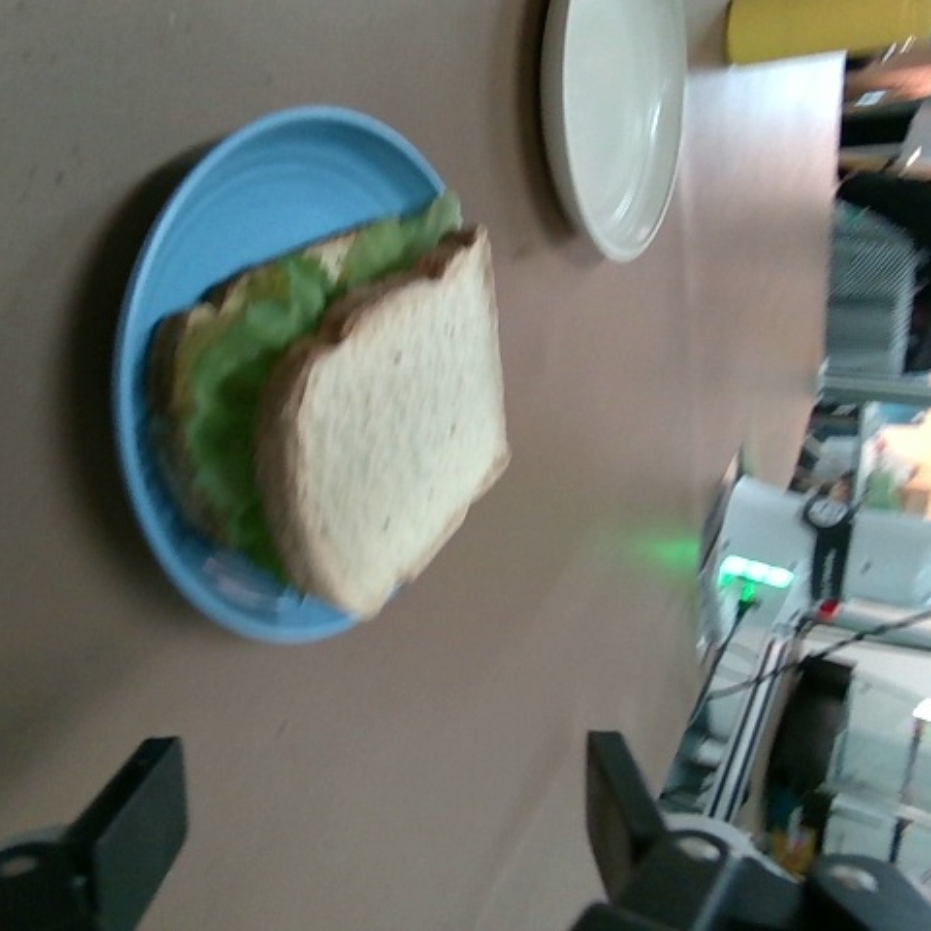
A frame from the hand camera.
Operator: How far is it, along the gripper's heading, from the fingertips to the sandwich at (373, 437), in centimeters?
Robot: about 10 cm
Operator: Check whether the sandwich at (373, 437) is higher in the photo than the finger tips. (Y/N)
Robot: Y
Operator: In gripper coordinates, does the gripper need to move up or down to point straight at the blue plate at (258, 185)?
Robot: up
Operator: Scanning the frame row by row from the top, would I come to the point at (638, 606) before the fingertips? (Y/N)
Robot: Y
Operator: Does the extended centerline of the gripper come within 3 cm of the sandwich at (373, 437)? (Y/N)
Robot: N
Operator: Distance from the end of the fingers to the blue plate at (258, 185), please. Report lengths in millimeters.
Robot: about 205 mm
